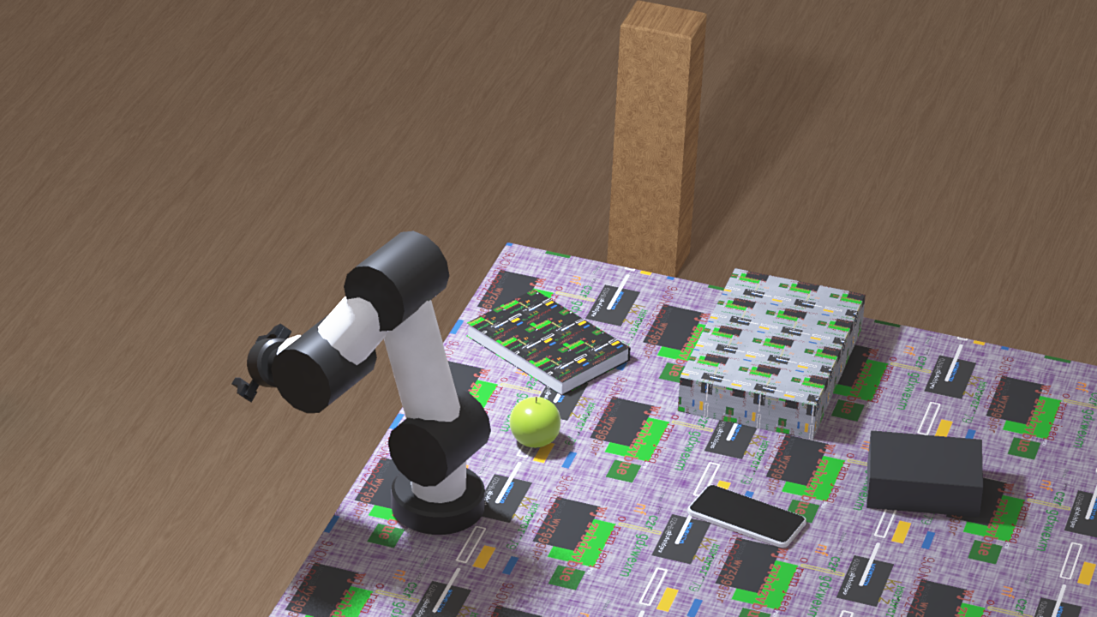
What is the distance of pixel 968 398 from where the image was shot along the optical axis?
15.972ft

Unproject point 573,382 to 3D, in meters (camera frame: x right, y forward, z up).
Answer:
(0.034, 4.846, -0.100)

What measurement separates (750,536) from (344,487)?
1275 mm

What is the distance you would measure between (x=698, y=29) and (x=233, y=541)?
3.915 ft

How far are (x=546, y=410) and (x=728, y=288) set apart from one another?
39.7 cm

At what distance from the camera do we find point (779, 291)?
4.97 meters

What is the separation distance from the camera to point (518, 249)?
5.13 meters

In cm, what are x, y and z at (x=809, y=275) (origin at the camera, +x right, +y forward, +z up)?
(45.5, 629.2, 5.8)

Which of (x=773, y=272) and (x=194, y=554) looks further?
(x=773, y=272)

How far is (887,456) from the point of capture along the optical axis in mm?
4667

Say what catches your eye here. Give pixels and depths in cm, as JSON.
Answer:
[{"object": "box", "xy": [771, 354], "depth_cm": 483.8}, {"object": "book", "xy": [548, 342], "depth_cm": 490.2}]

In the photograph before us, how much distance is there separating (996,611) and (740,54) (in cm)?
260.5

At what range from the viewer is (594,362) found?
4867mm

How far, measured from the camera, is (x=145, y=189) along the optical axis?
6.44 m

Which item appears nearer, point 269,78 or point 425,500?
point 425,500

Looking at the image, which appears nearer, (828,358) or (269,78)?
(828,358)

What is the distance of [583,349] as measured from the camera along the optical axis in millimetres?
4891

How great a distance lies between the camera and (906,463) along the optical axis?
4656 millimetres
